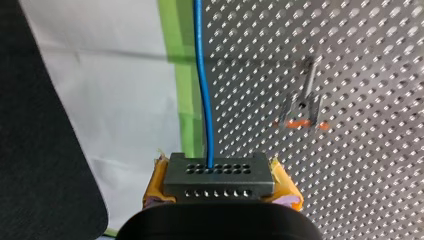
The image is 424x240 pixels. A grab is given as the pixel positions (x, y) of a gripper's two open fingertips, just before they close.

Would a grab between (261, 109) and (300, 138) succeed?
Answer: No

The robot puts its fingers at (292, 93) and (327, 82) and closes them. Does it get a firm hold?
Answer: Yes

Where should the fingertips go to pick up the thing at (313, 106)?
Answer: [[293, 105], [332, 104]]

